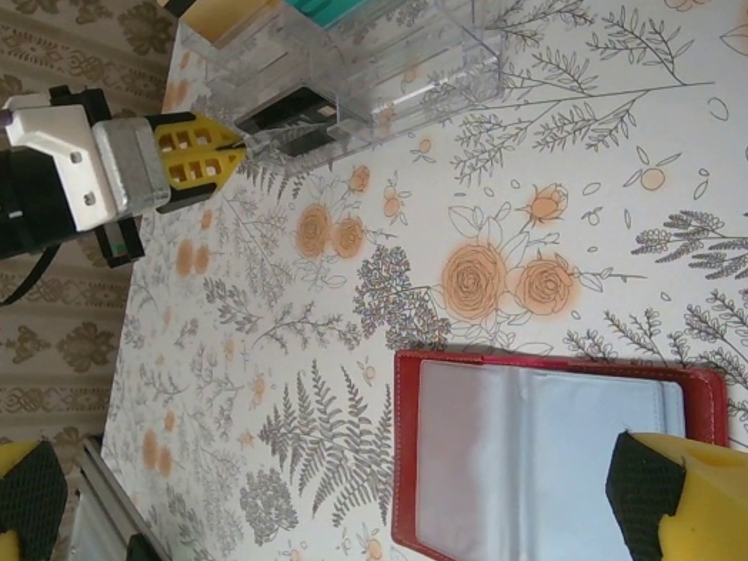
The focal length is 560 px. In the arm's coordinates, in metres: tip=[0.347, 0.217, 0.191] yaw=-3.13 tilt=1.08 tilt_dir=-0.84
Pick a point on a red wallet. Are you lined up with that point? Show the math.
Red wallet: at (703, 386)
Going straight down, the gripper lands at: (707, 430)
Offset right in the image ≈ 0.000 m
Offset up in the image ≈ 0.016 m
Image right, in the arm's axes = (cos(yaw), sin(yaw)) = (cos(-3.13), sin(-3.13)) = (-1.000, -0.012)
Image up, in the arm's axes = (-sin(yaw), cos(yaw)) = (0.012, -1.000)
Move = offset right × image right + offset up × image up = 0.000 × (-1.000, -0.012) + 0.016 × (0.012, -1.000) = (0.000, -0.016) m
New position = tip + move = (0.347, 0.217) + (0.000, -0.016) = (0.347, 0.201) m
Length of the move = √(0.000² + (-0.016)²) = 0.016 m
Lined up (within 0.02 m)? 0.016 < 0.02, so yes
